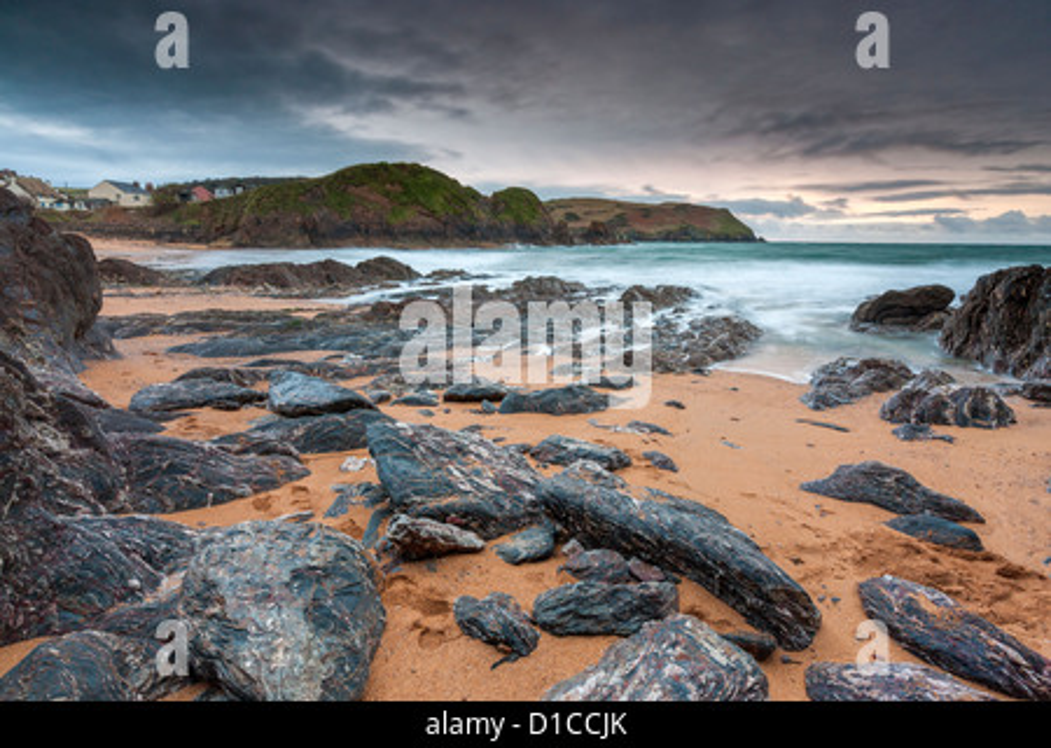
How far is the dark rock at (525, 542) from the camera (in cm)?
319.1
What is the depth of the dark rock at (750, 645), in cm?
243.9
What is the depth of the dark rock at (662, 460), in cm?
495.1
